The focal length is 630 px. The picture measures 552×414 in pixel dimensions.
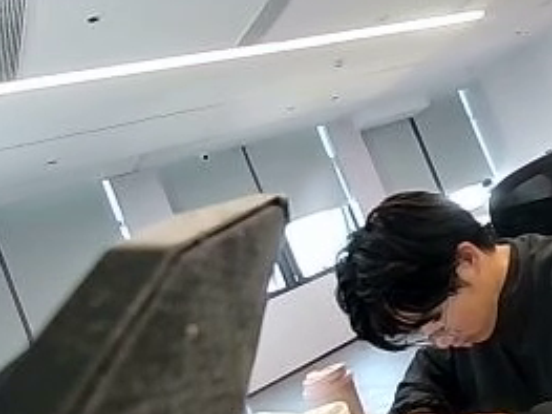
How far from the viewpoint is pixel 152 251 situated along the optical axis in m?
0.08

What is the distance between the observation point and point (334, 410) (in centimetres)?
65.0

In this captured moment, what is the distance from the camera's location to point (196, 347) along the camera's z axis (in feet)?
0.26

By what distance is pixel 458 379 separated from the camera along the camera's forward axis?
0.95m

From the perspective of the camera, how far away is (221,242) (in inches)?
3.27

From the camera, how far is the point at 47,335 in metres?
0.07

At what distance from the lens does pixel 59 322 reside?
7.1cm

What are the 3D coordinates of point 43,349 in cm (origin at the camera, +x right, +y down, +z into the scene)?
(-2.1, 1.3, 6.9)

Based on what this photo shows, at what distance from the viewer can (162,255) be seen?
0.07 metres

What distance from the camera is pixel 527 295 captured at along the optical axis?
0.83 m
